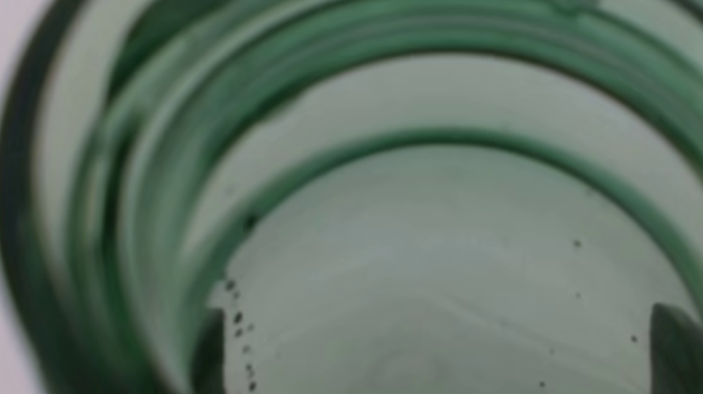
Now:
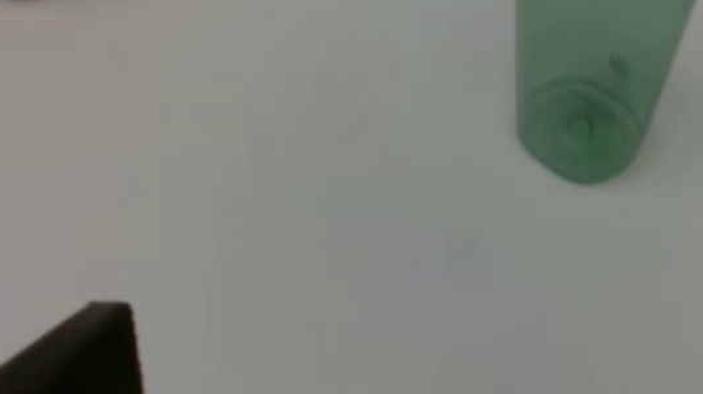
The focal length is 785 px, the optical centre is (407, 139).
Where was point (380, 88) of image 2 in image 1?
out of view
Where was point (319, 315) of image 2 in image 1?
out of view
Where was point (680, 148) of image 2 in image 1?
out of view
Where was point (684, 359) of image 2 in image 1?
out of view
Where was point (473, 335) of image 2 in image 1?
out of view
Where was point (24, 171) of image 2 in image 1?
out of view
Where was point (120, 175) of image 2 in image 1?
out of view
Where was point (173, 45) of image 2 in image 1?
out of view
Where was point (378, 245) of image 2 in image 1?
out of view
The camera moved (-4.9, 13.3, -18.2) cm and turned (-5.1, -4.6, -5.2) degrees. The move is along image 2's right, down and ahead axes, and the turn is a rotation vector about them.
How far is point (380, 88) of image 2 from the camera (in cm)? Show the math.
Same point in image 1: out of view, so can't triangulate
Estimated depth ≈ 41.5 cm
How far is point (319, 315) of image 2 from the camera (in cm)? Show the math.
Same point in image 1: out of view, so can't triangulate
Estimated depth ≈ 36.0 cm
